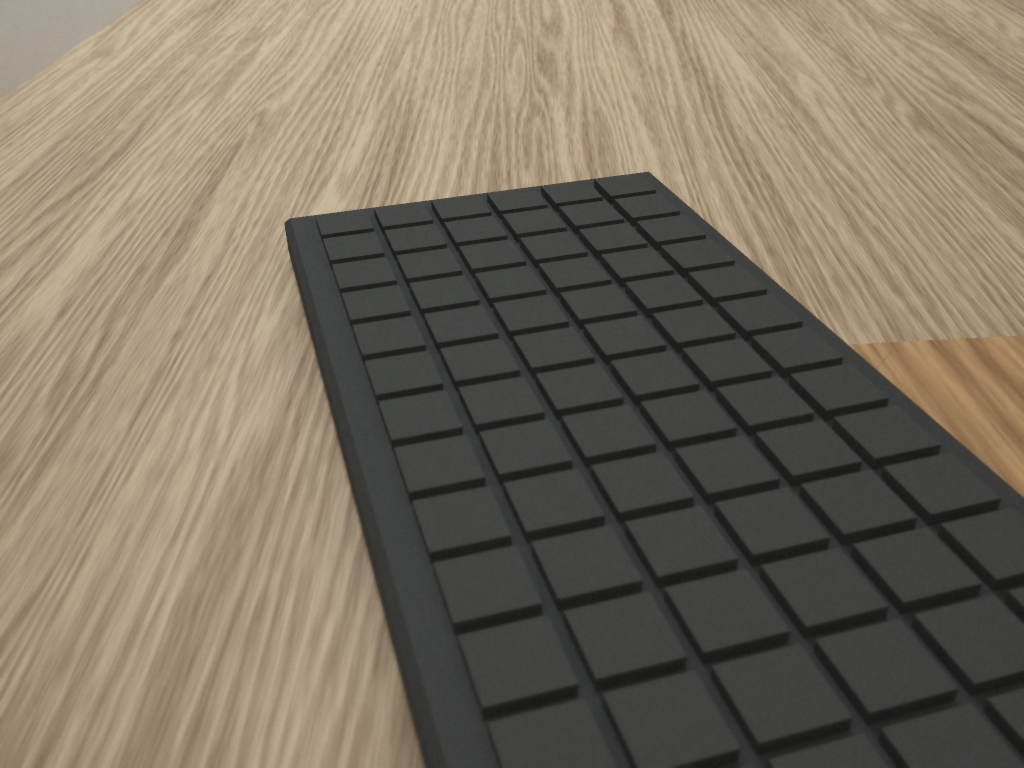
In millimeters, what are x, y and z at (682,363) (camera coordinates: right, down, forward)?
(41, -5, 248)

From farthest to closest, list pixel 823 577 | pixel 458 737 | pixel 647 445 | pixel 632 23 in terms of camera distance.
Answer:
pixel 632 23, pixel 647 445, pixel 823 577, pixel 458 737

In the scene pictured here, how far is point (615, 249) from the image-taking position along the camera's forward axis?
30.4 centimetres

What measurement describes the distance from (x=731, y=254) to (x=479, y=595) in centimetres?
16.1

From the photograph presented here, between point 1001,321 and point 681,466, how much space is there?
13.7cm

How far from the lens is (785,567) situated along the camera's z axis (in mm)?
187

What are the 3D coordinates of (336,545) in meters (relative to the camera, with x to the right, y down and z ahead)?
(-0.038, 0.035, 0.220)

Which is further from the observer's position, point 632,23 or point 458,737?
point 632,23

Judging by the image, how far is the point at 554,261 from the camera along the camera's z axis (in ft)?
0.98

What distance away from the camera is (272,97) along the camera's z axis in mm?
496

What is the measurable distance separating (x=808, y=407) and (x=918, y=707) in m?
0.08

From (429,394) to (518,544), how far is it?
0.175ft

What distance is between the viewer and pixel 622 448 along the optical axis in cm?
21.9

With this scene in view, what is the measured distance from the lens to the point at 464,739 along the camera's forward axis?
160 mm

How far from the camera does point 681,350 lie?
258 millimetres

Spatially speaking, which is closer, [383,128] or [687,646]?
[687,646]

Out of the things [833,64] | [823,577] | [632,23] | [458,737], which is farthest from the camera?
[632,23]

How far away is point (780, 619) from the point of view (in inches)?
6.93

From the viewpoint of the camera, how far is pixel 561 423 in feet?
0.76

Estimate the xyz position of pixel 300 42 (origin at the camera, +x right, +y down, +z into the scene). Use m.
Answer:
(-0.120, -0.194, 0.584)

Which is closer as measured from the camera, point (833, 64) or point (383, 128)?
point (383, 128)

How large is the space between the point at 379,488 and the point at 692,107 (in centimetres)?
31.6

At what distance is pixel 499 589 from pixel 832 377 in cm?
10.4
